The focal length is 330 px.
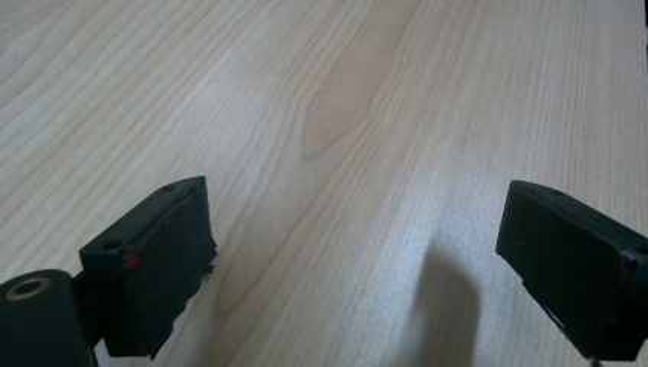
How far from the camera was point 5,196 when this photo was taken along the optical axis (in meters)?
0.105

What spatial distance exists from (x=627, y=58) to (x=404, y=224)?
15.7cm

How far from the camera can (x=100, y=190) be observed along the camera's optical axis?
0.109 meters

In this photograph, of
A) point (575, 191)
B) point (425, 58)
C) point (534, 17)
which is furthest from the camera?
point (534, 17)

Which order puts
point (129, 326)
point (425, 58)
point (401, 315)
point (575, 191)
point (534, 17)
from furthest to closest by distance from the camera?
point (534, 17), point (425, 58), point (575, 191), point (401, 315), point (129, 326)

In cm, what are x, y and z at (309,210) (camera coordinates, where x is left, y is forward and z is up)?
(0.5, 11.3, -0.9)

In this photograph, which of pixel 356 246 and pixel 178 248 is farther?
pixel 356 246

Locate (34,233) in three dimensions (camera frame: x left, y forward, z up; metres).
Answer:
(0.089, 0.101, -0.015)

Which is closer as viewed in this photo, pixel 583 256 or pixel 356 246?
pixel 583 256

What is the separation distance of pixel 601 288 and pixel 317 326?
68mm

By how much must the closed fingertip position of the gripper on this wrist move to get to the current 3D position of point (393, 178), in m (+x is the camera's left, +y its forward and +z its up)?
(-0.016, 0.008, 0.010)

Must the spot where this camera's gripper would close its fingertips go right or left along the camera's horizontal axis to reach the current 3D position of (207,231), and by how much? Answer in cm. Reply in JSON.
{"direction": "left", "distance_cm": 4.0}

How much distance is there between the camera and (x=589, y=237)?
0.063m

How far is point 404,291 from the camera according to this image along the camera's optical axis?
4.05 inches

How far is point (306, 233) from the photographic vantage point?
10.9 cm

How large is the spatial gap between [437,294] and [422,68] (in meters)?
0.099

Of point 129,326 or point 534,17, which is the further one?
point 534,17

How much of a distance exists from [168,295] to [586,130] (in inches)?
6.65

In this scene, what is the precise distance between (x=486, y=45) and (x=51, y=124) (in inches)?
7.47

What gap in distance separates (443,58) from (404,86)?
0.029 meters

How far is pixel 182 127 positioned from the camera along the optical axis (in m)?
0.124

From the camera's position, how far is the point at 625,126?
14.5cm

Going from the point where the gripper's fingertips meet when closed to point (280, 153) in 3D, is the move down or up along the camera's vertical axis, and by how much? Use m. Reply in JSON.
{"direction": "up", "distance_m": 0.019}

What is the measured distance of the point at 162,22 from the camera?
14.9cm

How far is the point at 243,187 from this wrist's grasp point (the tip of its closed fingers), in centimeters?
3.8

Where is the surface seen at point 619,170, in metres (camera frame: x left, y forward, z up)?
(-0.120, 0.133, 0.005)

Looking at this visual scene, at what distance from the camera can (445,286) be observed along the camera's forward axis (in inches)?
4.13
